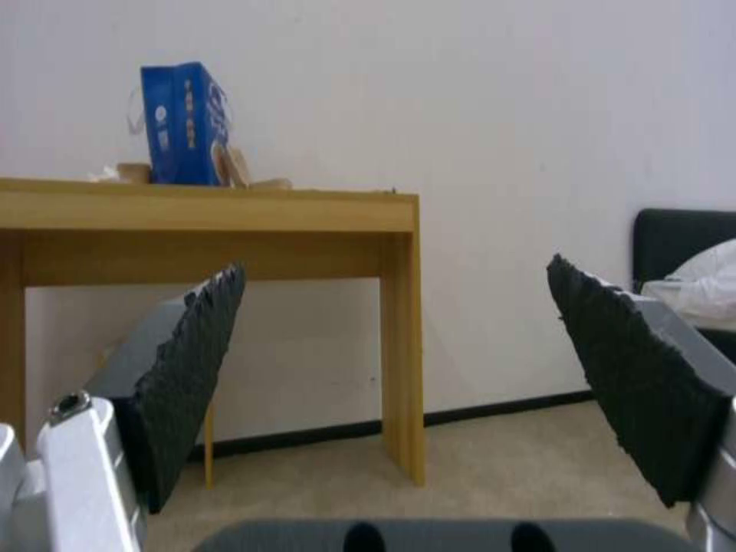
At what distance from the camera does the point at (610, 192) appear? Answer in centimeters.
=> 211.3 cm.
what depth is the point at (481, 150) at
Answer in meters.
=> 1.882 m.
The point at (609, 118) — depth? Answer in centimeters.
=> 211.1 cm.
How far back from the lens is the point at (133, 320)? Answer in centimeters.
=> 146.1 cm.
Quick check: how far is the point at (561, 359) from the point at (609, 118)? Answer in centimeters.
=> 106.3 cm.
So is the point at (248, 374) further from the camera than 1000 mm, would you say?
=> Yes.
